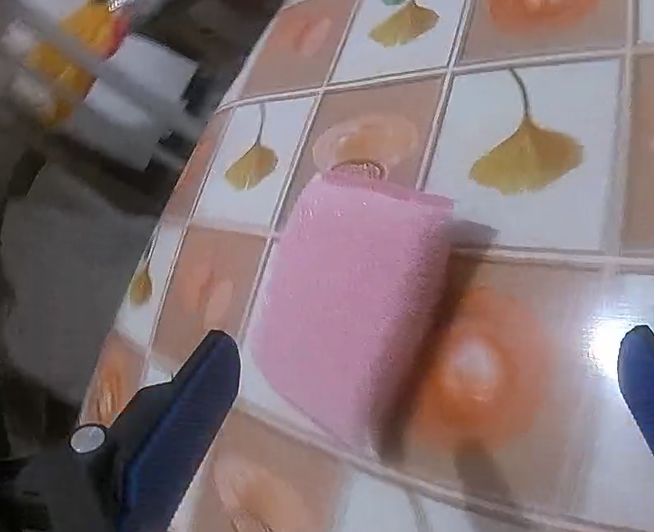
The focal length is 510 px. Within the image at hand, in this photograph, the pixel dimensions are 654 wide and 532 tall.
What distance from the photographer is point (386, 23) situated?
293 mm

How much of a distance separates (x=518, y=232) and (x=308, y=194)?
9.7cm

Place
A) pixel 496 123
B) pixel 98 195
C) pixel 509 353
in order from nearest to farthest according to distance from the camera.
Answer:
pixel 509 353, pixel 496 123, pixel 98 195

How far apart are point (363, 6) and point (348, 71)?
6.0cm

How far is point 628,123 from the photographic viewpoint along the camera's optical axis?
6.70 inches

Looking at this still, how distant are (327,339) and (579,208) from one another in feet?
0.37

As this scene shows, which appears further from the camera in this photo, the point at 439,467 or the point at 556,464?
the point at 439,467

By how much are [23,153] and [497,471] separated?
160.0 cm

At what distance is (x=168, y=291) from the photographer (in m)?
0.35

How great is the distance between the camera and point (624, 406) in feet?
0.47

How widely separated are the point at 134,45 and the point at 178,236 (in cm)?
131.6

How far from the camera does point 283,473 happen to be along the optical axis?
0.23 metres

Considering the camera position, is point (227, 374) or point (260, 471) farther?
point (260, 471)

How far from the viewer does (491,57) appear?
0.750ft

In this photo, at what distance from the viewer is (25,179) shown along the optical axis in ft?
4.00

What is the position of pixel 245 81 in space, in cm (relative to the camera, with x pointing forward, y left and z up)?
(38.5, 7.0, 14.5)

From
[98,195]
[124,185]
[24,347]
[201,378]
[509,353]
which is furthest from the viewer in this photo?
[124,185]

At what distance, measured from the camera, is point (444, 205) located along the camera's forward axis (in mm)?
191

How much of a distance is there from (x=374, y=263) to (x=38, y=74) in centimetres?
191.8

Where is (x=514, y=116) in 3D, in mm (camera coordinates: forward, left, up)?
(209, -84, 67)

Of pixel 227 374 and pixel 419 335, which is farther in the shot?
pixel 419 335

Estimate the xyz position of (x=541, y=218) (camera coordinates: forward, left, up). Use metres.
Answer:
(0.186, -0.085, 0.018)

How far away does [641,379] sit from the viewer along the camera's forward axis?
0.294ft
